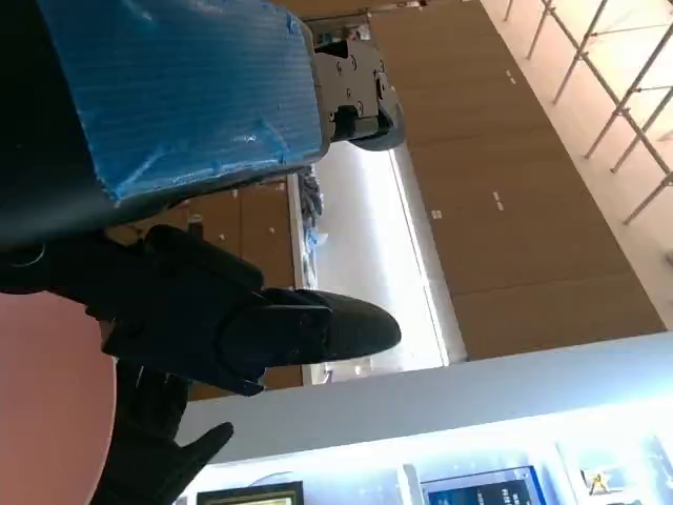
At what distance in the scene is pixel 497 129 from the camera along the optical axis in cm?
228.5

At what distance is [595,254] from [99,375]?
205.0 cm

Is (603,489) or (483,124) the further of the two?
(483,124)

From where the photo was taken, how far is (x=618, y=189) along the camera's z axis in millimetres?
2427

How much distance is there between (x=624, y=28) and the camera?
2684 millimetres

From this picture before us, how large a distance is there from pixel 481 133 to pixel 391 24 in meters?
1.177

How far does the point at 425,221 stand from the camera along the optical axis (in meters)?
2.092

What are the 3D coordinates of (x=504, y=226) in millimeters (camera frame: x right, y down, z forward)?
(811, -136, 1975)

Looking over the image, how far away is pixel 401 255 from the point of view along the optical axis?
7.684 ft

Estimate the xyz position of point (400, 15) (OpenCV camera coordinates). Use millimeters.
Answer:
(462, -1707, 2913)

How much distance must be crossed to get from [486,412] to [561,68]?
2.940m

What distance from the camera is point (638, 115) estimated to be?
100.20 inches

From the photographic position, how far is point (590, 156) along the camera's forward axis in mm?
2560

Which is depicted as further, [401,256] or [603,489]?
[401,256]

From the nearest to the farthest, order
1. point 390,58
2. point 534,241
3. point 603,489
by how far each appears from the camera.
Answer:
point 603,489, point 534,241, point 390,58

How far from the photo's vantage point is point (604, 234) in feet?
6.232

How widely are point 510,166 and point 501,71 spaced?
77.4cm

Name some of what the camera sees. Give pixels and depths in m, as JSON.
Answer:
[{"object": "bowl", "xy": [53, 411], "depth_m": 0.307}]
